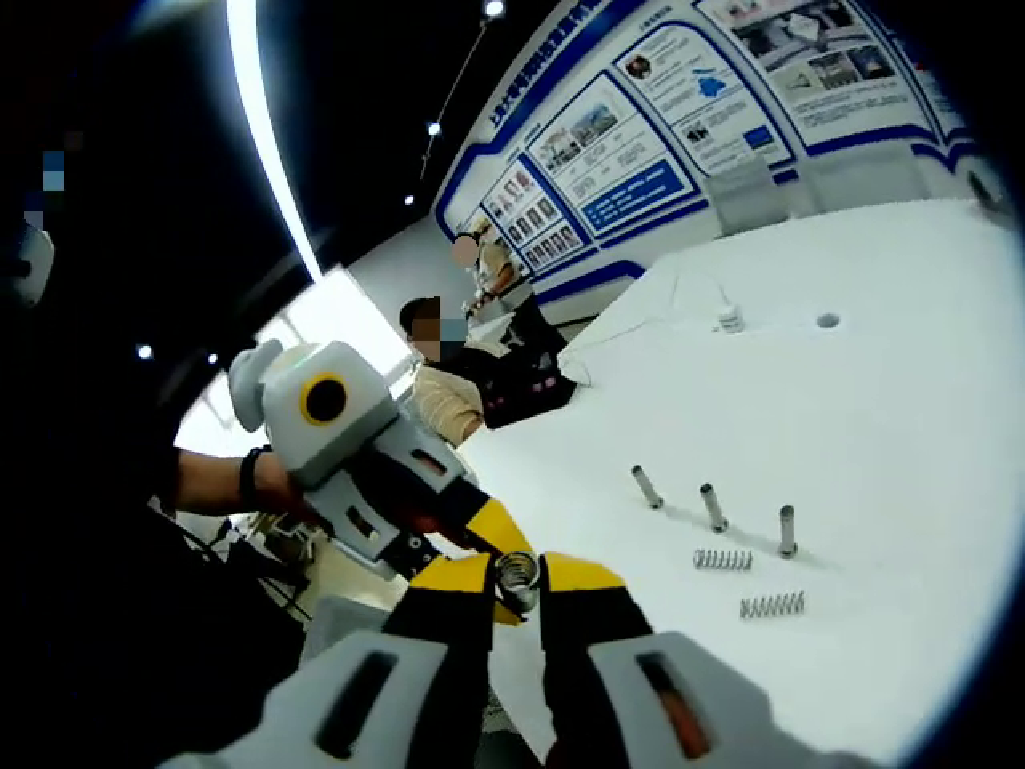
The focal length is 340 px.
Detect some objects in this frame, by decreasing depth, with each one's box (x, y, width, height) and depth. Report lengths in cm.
- metal cylindrical pin: [700, 484, 29, 49]; 23.8 cm
- black wristband: [239, 445, 32, 66]; 20.7 cm
- metal cylindrical pin: [778, 505, 20, 53]; 17.2 cm

